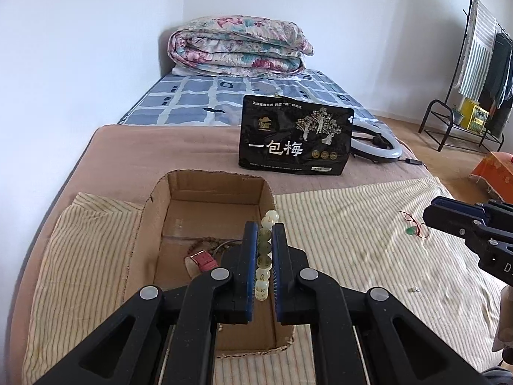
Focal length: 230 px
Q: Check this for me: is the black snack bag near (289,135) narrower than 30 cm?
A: yes
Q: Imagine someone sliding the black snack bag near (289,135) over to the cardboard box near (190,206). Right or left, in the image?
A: left
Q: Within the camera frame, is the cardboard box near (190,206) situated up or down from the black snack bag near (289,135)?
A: down
